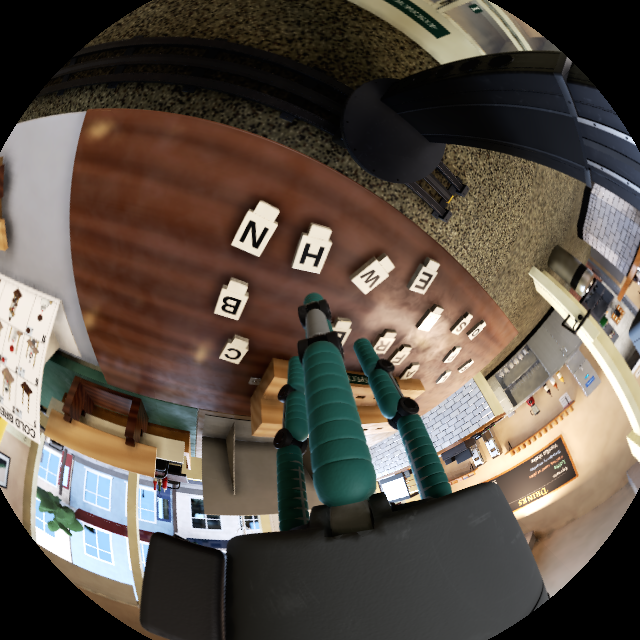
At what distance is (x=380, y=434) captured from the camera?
0.914m

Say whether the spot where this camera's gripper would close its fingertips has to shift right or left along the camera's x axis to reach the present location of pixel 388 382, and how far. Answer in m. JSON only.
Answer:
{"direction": "right", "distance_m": 0.041}

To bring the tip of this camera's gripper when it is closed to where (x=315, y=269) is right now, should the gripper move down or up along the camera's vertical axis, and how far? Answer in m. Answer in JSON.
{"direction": "up", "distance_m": 0.083}

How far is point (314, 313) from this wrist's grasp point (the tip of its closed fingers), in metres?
0.062

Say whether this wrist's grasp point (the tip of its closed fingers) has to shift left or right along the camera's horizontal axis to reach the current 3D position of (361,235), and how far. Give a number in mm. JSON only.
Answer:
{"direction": "right", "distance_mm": 46}

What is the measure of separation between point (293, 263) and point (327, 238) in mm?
49

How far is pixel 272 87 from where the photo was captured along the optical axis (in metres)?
0.499

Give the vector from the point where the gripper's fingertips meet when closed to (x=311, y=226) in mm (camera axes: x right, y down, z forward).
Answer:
(-14, -123, 48)

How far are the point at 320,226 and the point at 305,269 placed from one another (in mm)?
56

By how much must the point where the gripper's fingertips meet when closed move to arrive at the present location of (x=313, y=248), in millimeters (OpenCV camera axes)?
(-13, -103, 66)

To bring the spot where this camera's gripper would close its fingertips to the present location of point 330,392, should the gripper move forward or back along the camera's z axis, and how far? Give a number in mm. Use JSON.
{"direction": "back", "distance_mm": 113}

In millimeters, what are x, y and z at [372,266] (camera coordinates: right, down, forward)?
(68, -70, 272)

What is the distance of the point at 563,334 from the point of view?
1972 millimetres

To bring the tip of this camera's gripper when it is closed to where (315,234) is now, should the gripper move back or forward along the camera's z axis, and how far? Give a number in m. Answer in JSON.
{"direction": "forward", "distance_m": 0.055}

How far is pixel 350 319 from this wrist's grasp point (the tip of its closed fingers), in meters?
0.177

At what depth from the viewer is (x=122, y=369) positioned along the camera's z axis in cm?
31.7

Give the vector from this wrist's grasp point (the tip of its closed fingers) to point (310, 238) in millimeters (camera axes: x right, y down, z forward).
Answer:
(-16, -112, 57)

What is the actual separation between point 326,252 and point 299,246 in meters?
0.033

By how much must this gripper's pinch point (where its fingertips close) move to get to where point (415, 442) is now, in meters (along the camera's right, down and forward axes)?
(0.046, 0.044, -0.080)

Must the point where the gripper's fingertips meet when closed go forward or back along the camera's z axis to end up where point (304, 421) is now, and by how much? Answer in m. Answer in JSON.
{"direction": "back", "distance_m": 0.045}
